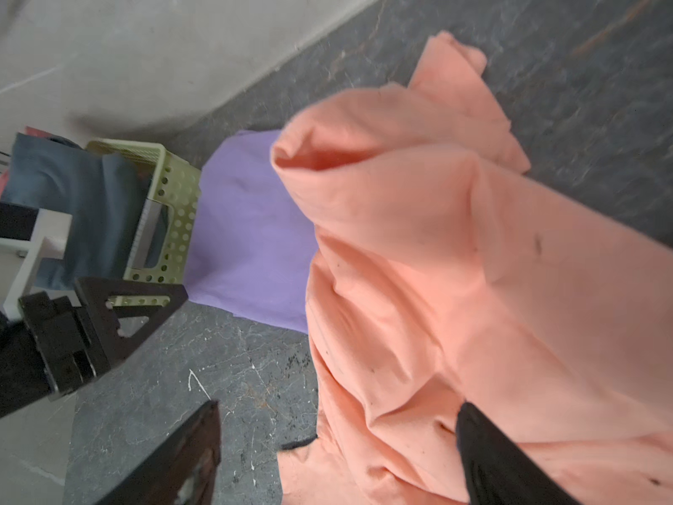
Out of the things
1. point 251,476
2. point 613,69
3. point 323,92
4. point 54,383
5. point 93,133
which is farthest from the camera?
point 93,133

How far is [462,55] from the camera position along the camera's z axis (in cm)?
24.4

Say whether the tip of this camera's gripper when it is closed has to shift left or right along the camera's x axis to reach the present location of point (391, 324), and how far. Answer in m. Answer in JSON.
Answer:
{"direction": "right", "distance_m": 0.045}

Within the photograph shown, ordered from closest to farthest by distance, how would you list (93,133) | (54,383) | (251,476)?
(54,383), (251,476), (93,133)

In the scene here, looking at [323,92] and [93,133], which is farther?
[93,133]

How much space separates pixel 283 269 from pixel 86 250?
29.2 cm

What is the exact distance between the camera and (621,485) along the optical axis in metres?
0.164

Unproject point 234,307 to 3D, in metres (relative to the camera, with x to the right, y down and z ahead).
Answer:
(-0.121, 0.061, 0.333)

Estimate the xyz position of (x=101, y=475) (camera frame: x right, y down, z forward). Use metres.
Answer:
(-0.366, 0.326, 0.440)

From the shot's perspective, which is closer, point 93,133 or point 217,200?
point 217,200

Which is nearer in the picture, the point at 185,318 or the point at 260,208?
the point at 260,208

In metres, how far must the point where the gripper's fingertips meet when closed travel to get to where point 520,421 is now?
0.152

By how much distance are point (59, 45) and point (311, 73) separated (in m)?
0.335

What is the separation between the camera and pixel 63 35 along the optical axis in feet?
1.194

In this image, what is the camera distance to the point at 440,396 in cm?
21.8

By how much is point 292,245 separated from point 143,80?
362 mm

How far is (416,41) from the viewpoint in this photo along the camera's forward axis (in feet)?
0.955

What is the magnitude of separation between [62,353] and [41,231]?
0.100 metres

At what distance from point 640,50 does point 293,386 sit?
0.380 m

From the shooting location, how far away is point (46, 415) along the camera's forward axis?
556 mm

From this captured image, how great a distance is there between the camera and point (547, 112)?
0.219 m

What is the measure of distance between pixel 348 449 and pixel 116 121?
0.601 meters

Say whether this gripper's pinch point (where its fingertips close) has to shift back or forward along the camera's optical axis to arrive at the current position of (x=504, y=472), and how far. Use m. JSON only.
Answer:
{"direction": "back", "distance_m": 0.028}

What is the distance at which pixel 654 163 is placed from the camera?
0.183 m

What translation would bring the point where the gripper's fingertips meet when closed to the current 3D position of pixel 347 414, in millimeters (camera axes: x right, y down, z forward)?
(9, 77, 142)

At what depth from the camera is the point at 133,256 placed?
33.8 centimetres

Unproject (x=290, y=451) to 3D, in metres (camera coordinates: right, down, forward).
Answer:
(-0.045, 0.182, 0.275)
